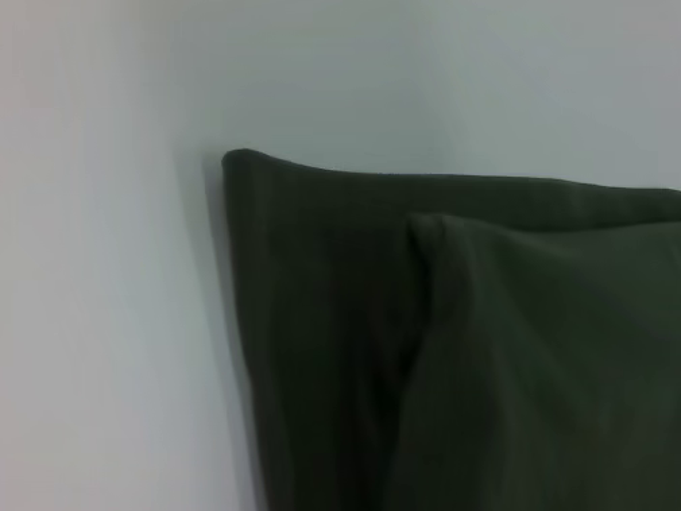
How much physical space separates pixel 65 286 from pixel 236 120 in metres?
0.074

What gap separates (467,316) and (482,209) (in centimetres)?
7.2

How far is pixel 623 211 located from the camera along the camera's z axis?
310mm

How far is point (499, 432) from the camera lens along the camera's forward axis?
0.207 m

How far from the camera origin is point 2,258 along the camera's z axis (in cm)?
19.0

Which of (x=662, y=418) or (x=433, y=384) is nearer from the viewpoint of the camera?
(x=433, y=384)

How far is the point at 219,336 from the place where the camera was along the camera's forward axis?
0.213 metres

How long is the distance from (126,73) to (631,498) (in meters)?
0.191

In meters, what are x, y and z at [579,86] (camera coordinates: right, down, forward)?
(0.095, -0.067, 0.335)

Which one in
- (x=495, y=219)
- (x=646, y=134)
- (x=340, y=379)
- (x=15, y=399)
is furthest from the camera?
(x=646, y=134)

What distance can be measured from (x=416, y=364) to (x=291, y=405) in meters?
0.034

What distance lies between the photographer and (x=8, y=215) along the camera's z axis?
195 mm

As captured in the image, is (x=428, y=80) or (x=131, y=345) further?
(x=428, y=80)

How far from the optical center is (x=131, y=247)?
0.685 feet

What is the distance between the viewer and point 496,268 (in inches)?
8.95

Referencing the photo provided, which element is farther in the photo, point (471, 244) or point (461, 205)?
point (461, 205)

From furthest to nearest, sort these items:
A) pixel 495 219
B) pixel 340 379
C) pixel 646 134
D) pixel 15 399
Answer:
pixel 646 134 → pixel 495 219 → pixel 340 379 → pixel 15 399

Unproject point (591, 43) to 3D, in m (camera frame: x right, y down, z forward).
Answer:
(0.104, -0.088, 0.349)

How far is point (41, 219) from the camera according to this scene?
19.9 cm

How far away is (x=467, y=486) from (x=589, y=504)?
0.054 meters

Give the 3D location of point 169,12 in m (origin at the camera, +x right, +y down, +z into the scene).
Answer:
(-0.050, -0.071, 0.240)

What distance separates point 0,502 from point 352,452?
0.287 ft

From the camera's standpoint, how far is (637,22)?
1.226ft
